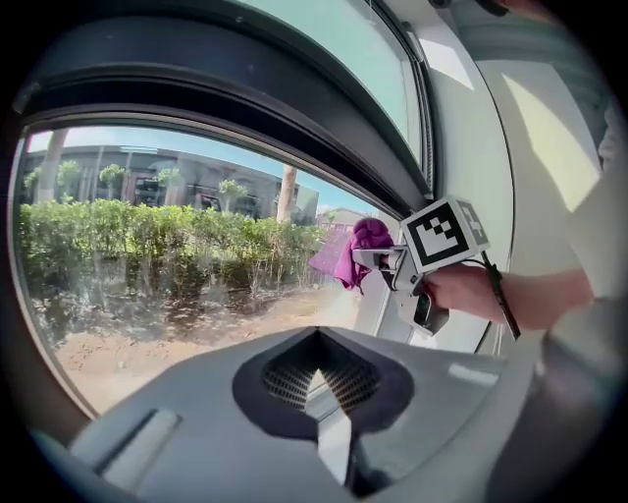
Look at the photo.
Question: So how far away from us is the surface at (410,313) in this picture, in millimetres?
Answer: 175 millimetres, roughly.

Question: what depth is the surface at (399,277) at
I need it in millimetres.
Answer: 173 millimetres from the camera.

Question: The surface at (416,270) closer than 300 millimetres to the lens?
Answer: yes

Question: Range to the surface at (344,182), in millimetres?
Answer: Around 282 millimetres.

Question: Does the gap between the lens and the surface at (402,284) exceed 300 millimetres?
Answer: no

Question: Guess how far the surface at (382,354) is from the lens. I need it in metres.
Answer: Estimated at 0.063 metres.

